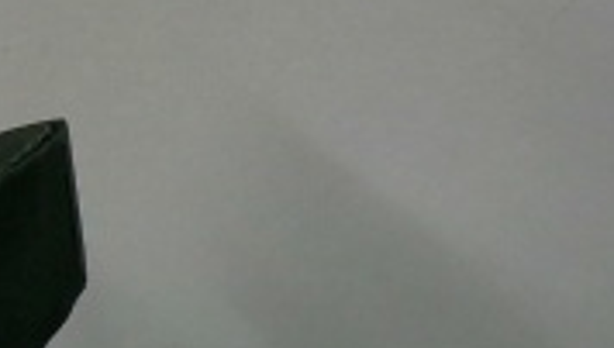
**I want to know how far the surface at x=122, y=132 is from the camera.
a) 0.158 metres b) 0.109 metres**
a

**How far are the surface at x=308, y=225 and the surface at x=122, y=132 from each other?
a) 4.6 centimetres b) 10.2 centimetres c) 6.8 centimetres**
a

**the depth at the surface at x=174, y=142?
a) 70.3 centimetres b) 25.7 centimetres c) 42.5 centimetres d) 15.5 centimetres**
d

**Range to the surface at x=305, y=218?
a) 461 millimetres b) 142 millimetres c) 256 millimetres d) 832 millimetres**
b

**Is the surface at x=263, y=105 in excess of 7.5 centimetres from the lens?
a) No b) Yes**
b

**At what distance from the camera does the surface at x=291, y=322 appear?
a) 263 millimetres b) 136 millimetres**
b

